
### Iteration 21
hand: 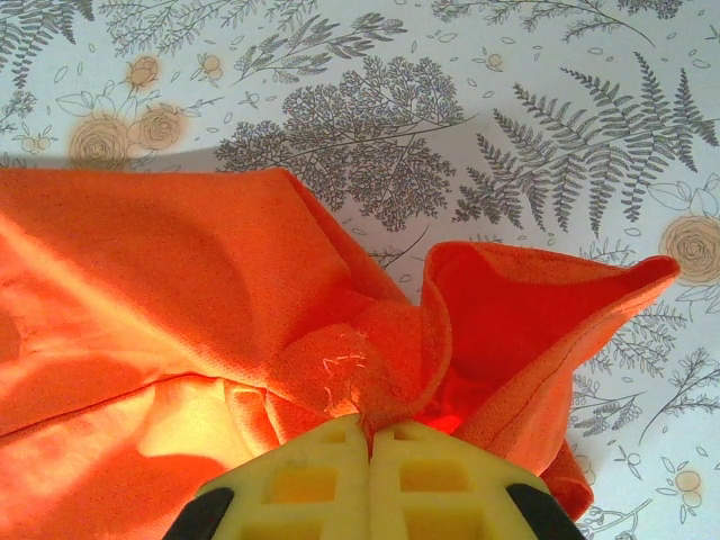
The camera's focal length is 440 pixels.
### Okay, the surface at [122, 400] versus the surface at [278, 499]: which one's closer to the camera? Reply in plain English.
Looks like the surface at [278, 499].

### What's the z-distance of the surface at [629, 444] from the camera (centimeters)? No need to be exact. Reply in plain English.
About 24 cm.


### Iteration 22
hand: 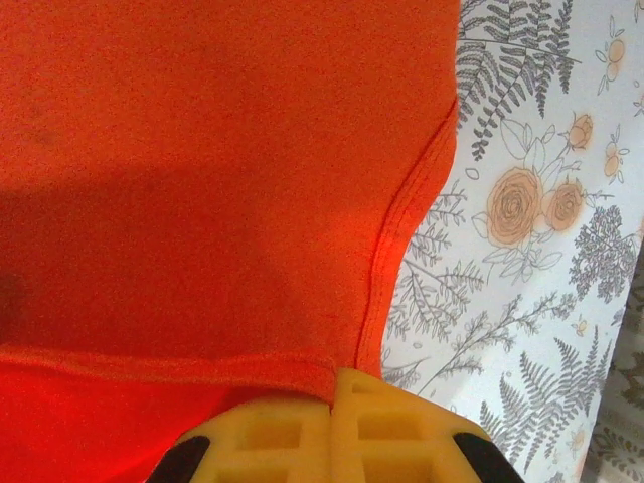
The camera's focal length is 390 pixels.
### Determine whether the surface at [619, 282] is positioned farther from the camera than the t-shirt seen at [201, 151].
Yes

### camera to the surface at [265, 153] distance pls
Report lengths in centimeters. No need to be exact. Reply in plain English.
It's roughly 13 cm from the lens.

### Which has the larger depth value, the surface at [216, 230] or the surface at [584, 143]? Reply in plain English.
The surface at [584, 143] is further away.


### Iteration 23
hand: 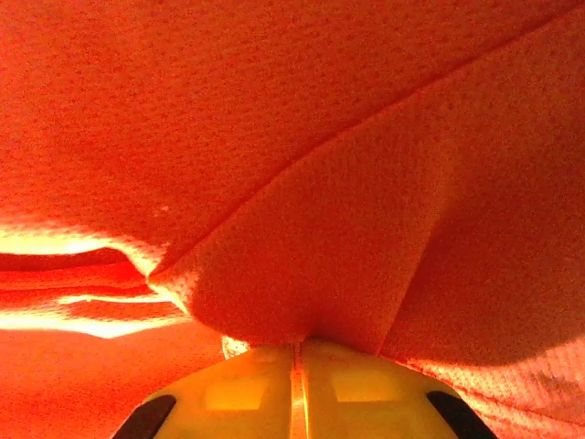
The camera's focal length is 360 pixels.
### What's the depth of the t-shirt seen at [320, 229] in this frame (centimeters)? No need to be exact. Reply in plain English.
About 7 cm from the camera.

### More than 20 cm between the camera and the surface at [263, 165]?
No

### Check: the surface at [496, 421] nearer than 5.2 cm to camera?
No


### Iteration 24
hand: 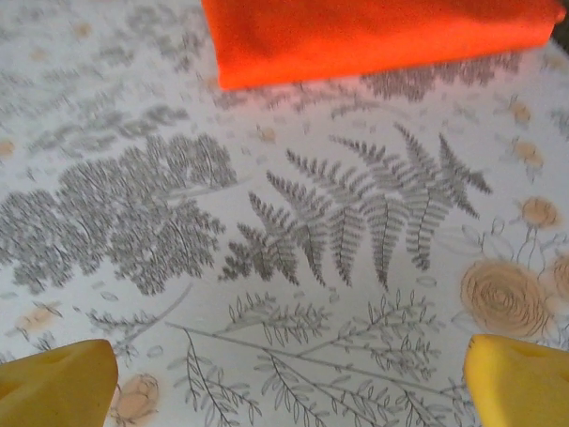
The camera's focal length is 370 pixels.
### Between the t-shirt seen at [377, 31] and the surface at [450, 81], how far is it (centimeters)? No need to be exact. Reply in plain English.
Looks like 6 cm.

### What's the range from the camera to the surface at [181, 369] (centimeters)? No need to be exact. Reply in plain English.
I'd estimate 16 cm.

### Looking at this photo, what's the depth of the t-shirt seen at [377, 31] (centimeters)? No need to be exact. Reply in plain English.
Depth: 24 cm.

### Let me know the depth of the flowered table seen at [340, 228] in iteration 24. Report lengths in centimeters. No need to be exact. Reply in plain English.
20 cm or so.

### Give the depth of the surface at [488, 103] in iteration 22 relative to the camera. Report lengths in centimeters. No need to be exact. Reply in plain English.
Depth: 17 cm.

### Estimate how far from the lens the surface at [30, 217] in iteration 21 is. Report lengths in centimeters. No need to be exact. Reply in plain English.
I'd estimate 24 cm.

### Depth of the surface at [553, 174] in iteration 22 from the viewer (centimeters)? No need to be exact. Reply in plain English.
20 cm or so.

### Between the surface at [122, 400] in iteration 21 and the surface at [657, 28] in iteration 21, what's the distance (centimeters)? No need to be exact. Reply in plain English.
Somewhere around 37 cm.

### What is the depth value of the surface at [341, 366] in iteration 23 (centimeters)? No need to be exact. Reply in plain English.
Estimated at 7 cm.

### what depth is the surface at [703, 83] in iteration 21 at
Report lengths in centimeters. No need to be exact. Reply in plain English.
Close to 25 cm.

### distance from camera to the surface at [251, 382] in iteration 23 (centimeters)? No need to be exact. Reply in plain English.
Its depth is about 7 cm.

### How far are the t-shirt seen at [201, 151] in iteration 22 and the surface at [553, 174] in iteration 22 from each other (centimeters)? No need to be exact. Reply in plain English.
approx 18 cm

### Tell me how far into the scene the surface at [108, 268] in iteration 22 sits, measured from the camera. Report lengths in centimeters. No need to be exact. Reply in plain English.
That's 11 cm.

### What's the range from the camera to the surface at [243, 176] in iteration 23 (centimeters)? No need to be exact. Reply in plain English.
That's 7 cm.

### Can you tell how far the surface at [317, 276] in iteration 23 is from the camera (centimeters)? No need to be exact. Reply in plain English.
The surface at [317, 276] in iteration 23 sits about 7 cm away.

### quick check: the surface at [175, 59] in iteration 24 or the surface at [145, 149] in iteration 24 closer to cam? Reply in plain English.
I'd say the surface at [145, 149] in iteration 24.

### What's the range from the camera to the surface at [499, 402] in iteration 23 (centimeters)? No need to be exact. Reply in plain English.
Around 8 cm.

